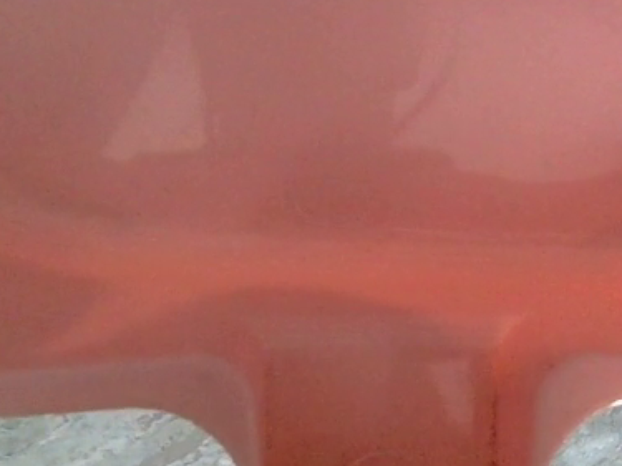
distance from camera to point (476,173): 8.4 cm
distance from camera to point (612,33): 8.1 cm
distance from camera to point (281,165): 8.6 cm
